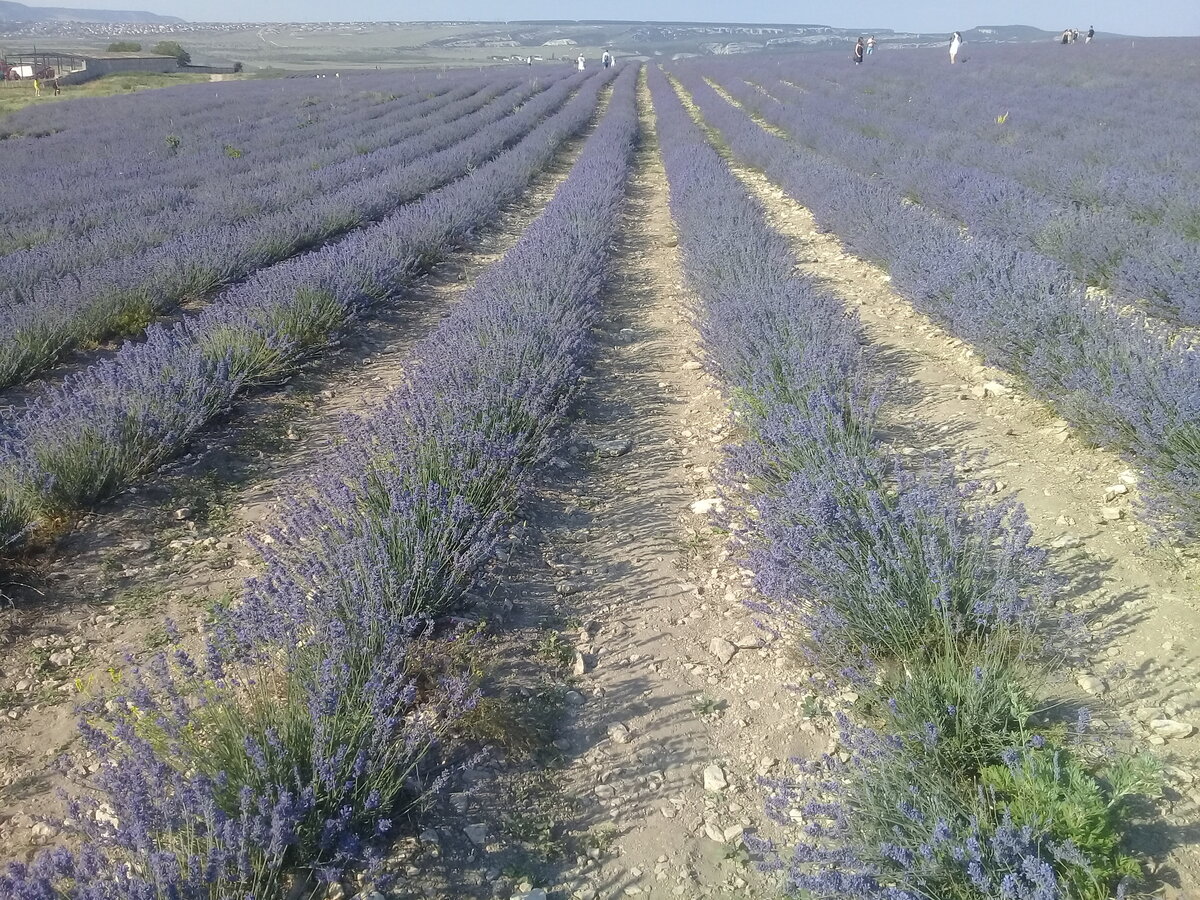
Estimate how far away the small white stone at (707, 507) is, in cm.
359.0
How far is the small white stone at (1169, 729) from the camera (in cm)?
217.4
